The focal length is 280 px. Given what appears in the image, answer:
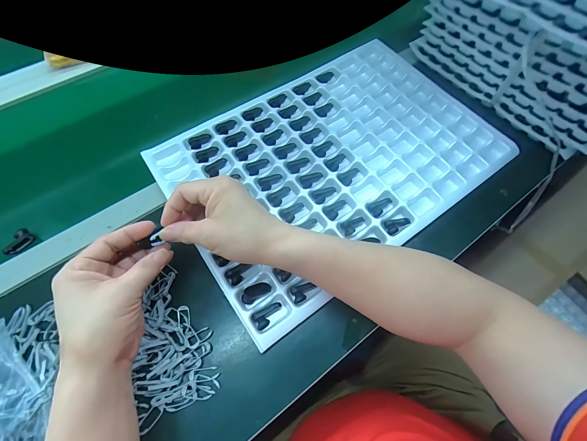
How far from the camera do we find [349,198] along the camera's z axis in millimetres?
384

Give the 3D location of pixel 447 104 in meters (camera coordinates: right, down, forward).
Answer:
(0.255, -0.192, 0.455)

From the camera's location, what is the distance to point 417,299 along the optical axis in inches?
10.66

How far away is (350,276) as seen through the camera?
28.0 centimetres

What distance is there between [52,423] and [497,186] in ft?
1.827

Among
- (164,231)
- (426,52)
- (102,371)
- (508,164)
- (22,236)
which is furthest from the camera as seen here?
(426,52)

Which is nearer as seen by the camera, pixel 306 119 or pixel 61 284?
pixel 61 284

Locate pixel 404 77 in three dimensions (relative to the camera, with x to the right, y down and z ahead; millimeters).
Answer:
(199, -255, 491)

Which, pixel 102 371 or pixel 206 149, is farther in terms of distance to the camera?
pixel 206 149

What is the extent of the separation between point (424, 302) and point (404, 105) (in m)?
0.341

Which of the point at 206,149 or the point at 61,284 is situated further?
the point at 206,149

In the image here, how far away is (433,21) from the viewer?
0.466 m

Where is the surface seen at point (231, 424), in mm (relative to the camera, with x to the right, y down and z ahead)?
(-64, 212, 285)

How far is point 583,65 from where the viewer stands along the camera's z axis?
0.347 m

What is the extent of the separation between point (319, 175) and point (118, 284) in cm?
27.6

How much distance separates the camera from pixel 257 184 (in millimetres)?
393

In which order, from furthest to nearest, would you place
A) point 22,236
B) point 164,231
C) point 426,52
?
1. point 426,52
2. point 22,236
3. point 164,231

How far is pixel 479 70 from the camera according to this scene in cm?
44.8

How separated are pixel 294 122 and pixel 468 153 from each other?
0.270 m

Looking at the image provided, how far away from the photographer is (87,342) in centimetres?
22.1

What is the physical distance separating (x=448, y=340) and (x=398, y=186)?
0.207 meters

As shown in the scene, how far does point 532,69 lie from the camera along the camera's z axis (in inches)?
15.37

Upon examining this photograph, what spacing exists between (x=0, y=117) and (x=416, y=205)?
697mm
